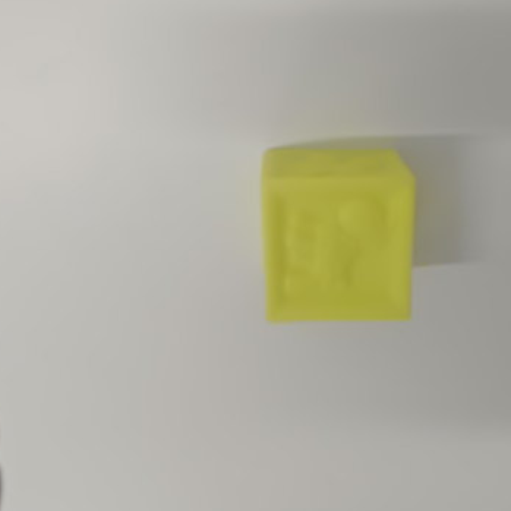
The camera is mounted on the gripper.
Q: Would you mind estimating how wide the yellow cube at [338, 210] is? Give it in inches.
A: 2.0 inches
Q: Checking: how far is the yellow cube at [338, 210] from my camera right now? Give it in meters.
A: 0.259 meters
